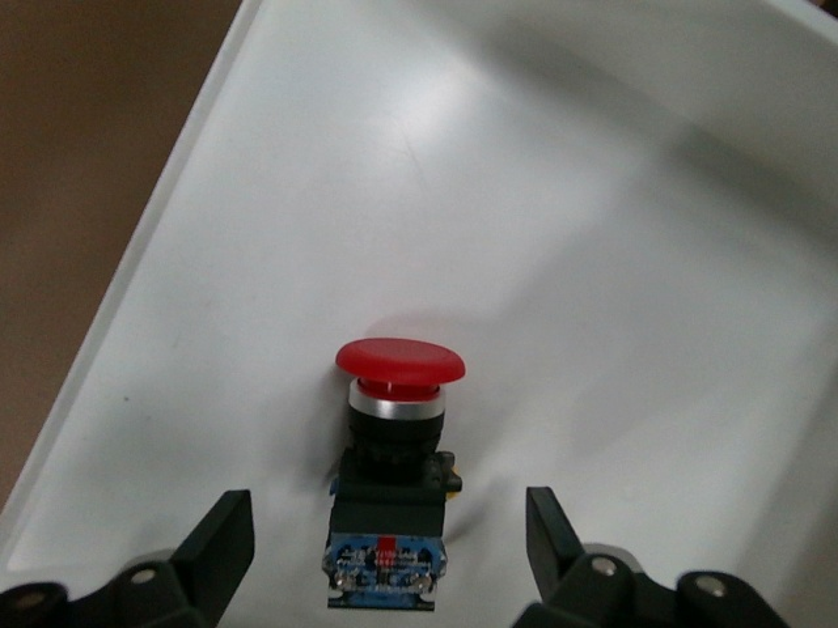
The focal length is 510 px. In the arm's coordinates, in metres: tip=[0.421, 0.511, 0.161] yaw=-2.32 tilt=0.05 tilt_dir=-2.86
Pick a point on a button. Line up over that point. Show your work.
Button: at (393, 459)
Spot straight below the gripper: (388, 500)
Gap right in the picture ≈ 0.002 m
Gap up in the picture ≈ 0.018 m
Picture right, in the arm's axes = (cos(yaw), sin(yaw)) = (cos(-2.32), sin(-2.32)) = (-0.681, -0.732)
Picture up, in the arm's axes = (-sin(yaw), cos(yaw)) = (0.732, -0.681)
Move = gap right × picture right + gap up × picture up = 0.002 × (-0.681, -0.732) + 0.018 × (0.732, -0.681) = (0.012, -0.014) m
New position = tip + move = (0.421, 0.511) + (0.012, -0.014) = (0.433, 0.497) m
Length of the move = √(0.012² + (-0.014)²) = 0.018 m
Lined up before moving (within 0.02 m)? 0.018 < 0.02, so yes
